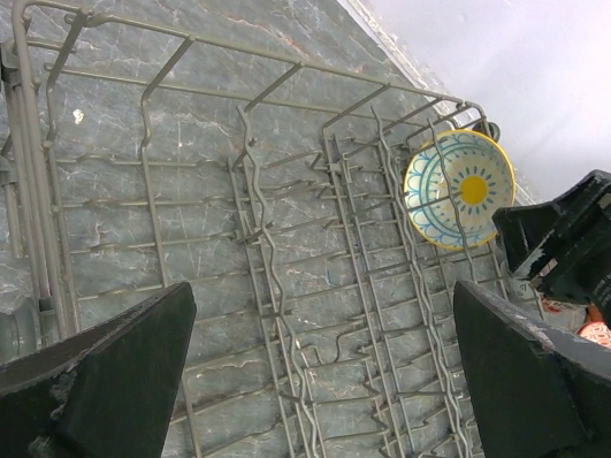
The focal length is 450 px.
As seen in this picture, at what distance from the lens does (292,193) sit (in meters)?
0.40

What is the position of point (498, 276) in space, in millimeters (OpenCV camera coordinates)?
(264, 65, 598)

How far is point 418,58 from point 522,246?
0.32m

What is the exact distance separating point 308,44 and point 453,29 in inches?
7.15

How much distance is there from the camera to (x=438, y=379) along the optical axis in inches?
18.34

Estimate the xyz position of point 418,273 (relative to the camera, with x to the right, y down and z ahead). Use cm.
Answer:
(12.5, 4.9, 49.0)

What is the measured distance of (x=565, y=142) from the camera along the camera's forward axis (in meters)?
0.60

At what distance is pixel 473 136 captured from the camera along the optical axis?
1.456 feet

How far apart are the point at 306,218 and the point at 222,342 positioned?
138 millimetres

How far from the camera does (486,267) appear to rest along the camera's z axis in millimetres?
589

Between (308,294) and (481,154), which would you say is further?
(481,154)

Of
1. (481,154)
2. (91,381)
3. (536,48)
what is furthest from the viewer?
(536,48)

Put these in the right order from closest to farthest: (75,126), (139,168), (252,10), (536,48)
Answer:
(75,126) < (139,168) < (252,10) < (536,48)

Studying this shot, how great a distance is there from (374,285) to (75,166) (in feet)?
0.92

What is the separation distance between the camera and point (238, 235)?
36.0 centimetres

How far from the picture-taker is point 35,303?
0.600ft

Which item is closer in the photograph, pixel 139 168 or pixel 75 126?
pixel 75 126

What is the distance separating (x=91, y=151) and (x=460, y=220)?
14.55 inches

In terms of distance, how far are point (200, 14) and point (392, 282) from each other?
1.015ft

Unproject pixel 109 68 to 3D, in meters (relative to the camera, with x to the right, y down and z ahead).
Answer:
(-0.140, -0.115, 0.329)

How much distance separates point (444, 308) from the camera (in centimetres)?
50.3

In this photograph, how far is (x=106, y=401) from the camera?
9.8 cm

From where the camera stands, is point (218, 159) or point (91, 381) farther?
point (218, 159)
